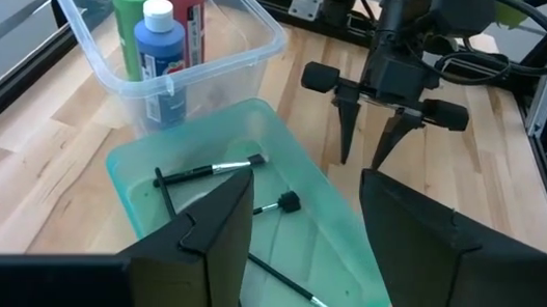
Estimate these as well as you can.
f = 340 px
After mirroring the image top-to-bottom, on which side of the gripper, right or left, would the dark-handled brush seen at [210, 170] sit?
left
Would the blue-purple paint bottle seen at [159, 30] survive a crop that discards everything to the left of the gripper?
no
